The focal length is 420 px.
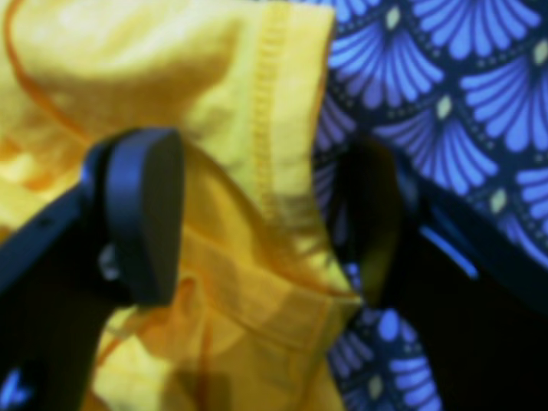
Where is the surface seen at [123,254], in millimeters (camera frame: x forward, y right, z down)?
(79, -29, 9)

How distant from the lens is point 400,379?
0.373ft

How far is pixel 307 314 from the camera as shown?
9.3 cm

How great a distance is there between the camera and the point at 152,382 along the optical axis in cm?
9.3

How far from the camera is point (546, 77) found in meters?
0.10

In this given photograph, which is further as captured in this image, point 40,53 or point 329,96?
point 329,96

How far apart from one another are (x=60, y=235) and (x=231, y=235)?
36 millimetres

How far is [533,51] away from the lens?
0.10 meters

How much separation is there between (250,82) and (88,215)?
0.133ft

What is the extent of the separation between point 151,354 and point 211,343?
14 millimetres

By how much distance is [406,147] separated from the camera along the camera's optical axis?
0.11m

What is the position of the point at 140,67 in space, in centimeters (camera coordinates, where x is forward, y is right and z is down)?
(8.4, -2.7, -2.8)

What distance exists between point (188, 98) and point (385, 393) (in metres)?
0.09

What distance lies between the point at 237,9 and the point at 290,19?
0.035 ft

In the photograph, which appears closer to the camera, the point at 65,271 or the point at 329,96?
the point at 65,271

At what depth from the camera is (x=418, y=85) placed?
0.11 m

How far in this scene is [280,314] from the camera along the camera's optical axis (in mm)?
94

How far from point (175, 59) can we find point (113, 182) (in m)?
0.03

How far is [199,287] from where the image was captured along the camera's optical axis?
0.10 m

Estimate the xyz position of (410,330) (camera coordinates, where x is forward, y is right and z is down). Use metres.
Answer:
(0.112, 0.036, 0.033)

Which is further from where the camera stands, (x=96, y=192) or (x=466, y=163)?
(x=466, y=163)
